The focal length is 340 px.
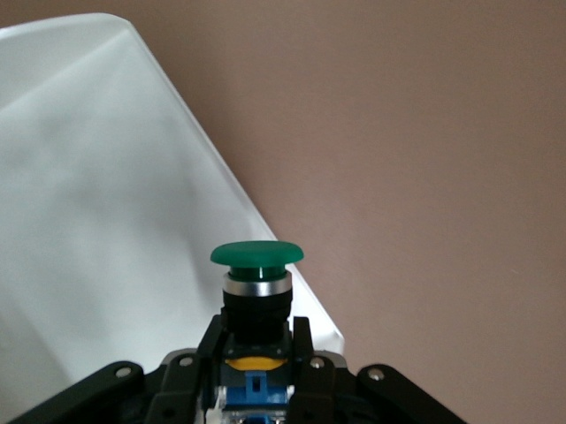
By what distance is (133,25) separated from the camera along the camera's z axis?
0.954ft

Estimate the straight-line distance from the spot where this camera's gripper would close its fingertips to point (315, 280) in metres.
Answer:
0.158

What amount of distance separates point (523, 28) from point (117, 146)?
36.4 cm

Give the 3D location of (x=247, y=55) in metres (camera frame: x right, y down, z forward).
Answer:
(-0.033, -0.139, 0.299)

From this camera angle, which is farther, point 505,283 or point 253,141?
point 505,283

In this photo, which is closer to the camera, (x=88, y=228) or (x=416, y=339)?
(x=88, y=228)

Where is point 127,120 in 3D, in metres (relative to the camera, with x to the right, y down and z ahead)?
(-0.101, -0.060, 0.219)

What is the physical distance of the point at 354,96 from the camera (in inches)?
12.09

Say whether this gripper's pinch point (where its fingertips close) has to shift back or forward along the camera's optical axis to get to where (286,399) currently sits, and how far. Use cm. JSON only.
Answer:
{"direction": "back", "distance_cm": 3.3}

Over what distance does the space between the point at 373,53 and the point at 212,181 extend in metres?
0.194

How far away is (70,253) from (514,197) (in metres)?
0.375

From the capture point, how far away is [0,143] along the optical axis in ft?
0.700

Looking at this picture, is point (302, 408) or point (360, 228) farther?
point (360, 228)

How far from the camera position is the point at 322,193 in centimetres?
31.1

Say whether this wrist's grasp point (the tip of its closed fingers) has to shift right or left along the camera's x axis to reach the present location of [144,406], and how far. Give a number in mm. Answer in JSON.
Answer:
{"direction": "left", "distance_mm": 33}

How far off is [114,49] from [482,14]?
31.3cm

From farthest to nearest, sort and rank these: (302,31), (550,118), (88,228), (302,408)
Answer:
(550,118) > (302,31) > (88,228) > (302,408)

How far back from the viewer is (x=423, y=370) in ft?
1.082

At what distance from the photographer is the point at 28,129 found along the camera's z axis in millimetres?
214

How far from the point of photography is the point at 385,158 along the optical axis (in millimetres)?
313

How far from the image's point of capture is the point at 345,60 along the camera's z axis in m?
0.304

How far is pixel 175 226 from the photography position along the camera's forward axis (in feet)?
0.739

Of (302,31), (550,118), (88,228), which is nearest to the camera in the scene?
(88,228)

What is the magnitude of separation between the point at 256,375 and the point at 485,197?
288mm

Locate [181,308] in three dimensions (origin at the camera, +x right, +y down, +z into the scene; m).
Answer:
(-0.069, 0.064, 0.228)

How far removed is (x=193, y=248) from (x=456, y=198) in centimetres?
24.4

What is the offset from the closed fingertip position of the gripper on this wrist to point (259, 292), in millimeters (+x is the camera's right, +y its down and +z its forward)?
(1, -29, -34)
